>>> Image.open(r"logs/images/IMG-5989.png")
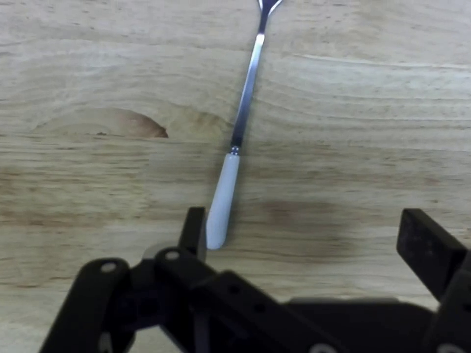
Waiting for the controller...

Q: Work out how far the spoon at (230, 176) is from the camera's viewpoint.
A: 0.215 m
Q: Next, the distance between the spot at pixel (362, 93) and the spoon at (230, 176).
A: 0.092 m
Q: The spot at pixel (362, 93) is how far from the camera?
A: 0.211 m
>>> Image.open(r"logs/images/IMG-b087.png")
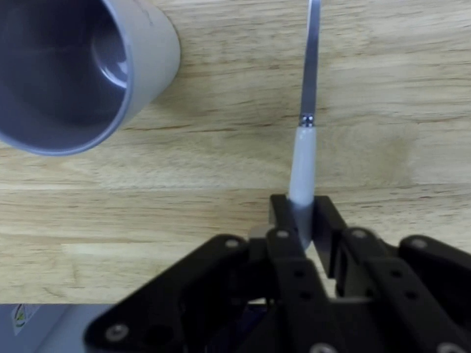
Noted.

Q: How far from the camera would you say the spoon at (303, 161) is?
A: 0.167 m
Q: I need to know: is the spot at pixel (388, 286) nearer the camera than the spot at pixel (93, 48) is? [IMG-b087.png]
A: yes
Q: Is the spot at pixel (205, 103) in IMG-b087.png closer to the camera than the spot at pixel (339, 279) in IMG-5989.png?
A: no
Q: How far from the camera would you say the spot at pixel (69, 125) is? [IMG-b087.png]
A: 0.187 m
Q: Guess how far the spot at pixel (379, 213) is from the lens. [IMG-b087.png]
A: 0.305 m
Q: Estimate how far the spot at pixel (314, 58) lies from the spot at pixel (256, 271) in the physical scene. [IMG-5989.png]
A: 0.137 m
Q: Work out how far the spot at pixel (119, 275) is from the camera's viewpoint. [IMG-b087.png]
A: 0.350 m
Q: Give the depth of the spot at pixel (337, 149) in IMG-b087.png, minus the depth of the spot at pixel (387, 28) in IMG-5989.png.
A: 0.084 m
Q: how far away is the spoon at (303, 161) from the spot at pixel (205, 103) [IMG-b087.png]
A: 0.136 m
